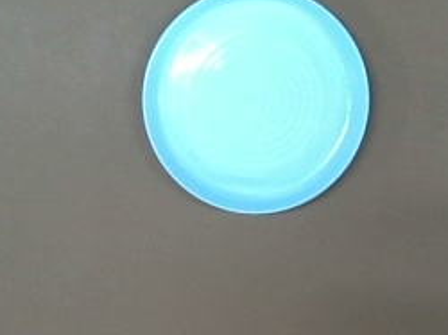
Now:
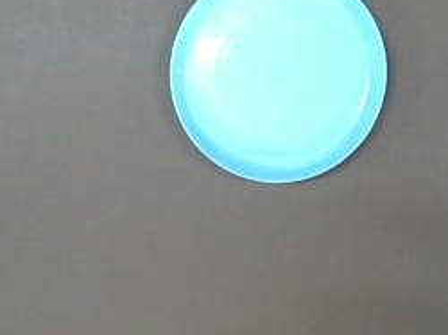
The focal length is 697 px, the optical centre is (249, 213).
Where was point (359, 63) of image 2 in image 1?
[340, 89]
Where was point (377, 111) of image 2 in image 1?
[358, 140]
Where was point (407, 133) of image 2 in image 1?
[390, 162]
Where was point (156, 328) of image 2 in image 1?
out of view
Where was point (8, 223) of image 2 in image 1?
out of view
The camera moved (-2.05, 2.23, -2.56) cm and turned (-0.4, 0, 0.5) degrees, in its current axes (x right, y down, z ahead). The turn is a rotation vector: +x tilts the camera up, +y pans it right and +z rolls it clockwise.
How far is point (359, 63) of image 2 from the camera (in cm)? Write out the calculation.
Match in image 1: (340, 89)
Lens distortion: small
Corrected for the turn = (340, 89) rotated by (0.4, 0, -0.5) degrees = (339, 83)
Disparity in x = 339 − 359 = -20 px
Pixels from centre = 339 − 249 = 90 px
Depth = (focal length × move right − pixels from centre × move ahead) / disparity = (697 × (-2.05) − 90 × (-2.56)) / (-20) = (-1428.85 − (-230.4)) / (-20) = -1198.45 / (-20) = 59.9 cm
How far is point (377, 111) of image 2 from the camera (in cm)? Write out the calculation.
Match in image 1: (358, 140)
Lens distortion: small
Corrected for the turn = (358, 140) rotated by (0.4, 0, -0.5) degrees = (357, 134)
Disparity in y = 134 − 111 = 23 px
Pixels from centre = 134 − 213 = -79 px
Depth = (focal length × move down − pixels from centre × move ahead) / disparity = (697 × 2.23 − (-79) × (-2.56)) / 23 = (1554.31 − 202.24) / 23 = 1352.07 / 23 = 58.8 cm
